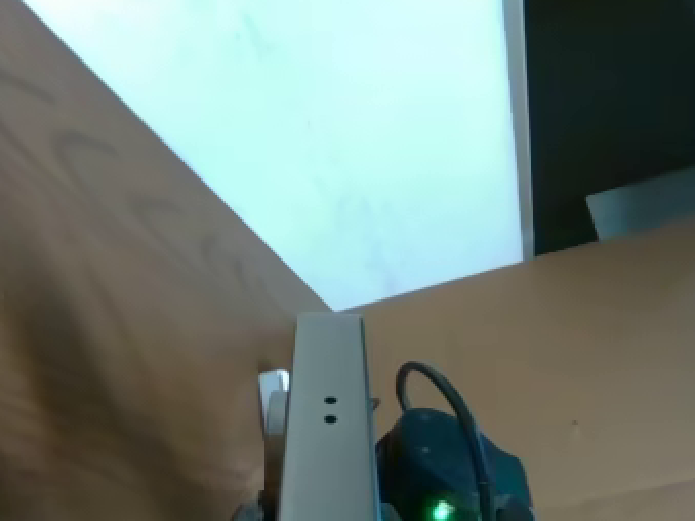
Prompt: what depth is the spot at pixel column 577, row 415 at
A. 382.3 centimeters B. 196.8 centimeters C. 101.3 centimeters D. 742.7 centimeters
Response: C

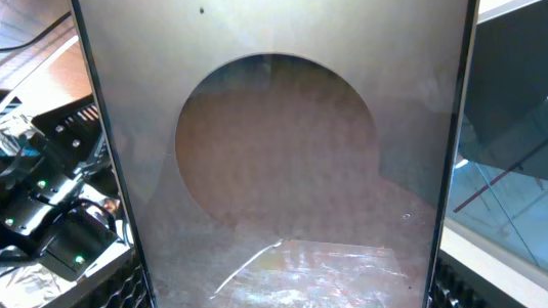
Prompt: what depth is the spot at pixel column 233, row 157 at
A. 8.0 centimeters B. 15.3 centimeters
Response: A

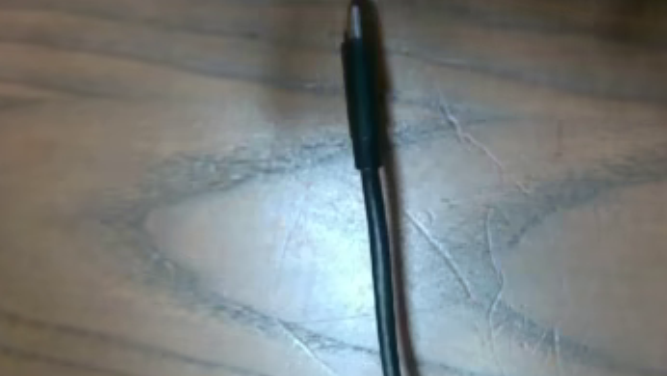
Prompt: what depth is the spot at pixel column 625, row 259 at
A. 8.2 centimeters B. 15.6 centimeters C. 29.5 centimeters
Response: B

